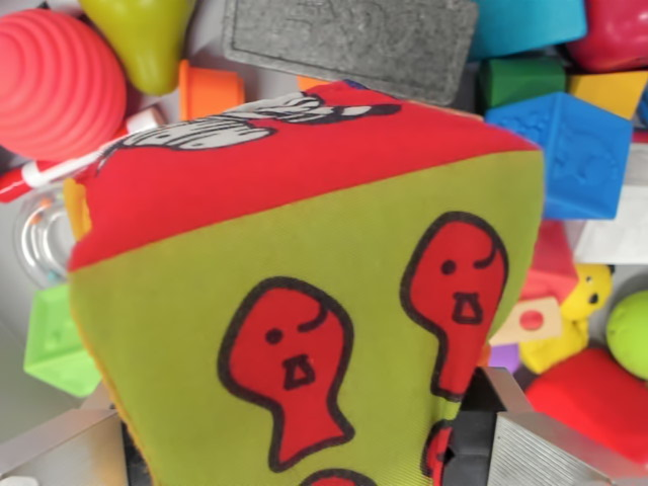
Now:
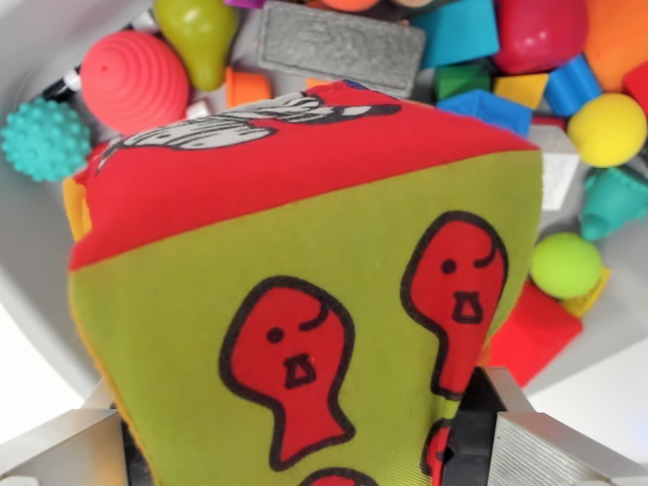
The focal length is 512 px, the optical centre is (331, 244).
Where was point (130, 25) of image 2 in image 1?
[44, 4]
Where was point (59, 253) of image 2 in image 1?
out of view
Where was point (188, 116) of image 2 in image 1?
[131, 132]
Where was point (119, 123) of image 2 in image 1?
[20, 143]
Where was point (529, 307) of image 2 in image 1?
[613, 398]
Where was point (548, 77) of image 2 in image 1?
[646, 76]
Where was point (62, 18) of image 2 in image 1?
out of view
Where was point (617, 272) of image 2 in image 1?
out of view
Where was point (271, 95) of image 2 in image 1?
[249, 101]
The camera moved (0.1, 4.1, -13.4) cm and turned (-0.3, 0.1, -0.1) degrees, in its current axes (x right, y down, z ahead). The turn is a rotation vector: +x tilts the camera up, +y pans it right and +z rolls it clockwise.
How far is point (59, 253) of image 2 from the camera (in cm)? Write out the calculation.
In image 1: out of view, so can't triangulate
Depth by eye ≈ 45.9 cm
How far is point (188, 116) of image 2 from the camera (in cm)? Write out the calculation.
In image 1: (131, 132)
Lens distortion: small
Corrected for the turn = (131, 132) rotated by (0.3, -0.1, 0.1) degrees = (130, 129)
Disparity in x = 130 − 188 = -58 px
Pixels from centre = 130 − 331 = -201 px
Depth = (focal length × move right − pixels from centre × move ahead) ÷ disparity = (512 × 0.1 − (-201) × (-13.4)) ÷ (-58) = (51.2 − 2693.4) ÷ (-58) = -2642.2 ÷ (-58) = 45.6 cm
